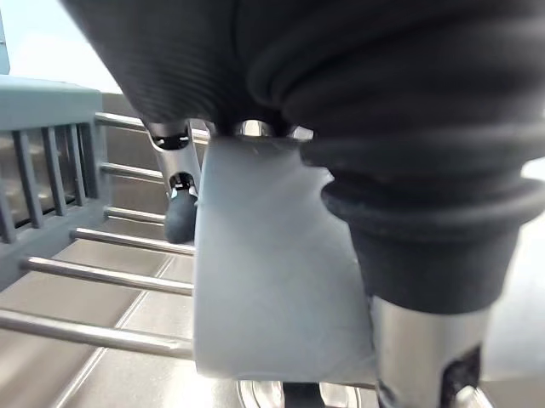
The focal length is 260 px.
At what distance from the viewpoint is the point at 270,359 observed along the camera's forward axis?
0.248 ft

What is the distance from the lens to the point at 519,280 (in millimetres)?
76

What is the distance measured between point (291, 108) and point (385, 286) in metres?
0.05

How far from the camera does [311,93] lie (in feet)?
0.18

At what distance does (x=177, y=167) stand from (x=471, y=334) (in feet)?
0.40

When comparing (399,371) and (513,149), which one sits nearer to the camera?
(513,149)

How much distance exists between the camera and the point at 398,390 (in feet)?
0.23

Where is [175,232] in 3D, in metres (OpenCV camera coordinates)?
(-0.046, 0.009, 0.117)

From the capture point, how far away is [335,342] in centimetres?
7.6

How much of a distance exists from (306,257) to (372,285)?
20 mm

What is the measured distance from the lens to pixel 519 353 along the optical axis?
0.08 metres

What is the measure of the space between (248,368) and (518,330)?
0.270ft

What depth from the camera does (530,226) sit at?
0.07 m

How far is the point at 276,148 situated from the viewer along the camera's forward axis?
8.7cm

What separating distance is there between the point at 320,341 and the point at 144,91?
0.301 ft

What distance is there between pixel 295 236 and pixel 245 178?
0.080 ft

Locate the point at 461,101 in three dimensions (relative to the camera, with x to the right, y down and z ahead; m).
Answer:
(0.031, -0.019, 0.044)

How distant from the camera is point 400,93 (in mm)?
46

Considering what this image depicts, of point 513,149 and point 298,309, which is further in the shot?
point 298,309

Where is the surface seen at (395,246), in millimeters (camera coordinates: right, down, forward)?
(26, 7, 57)
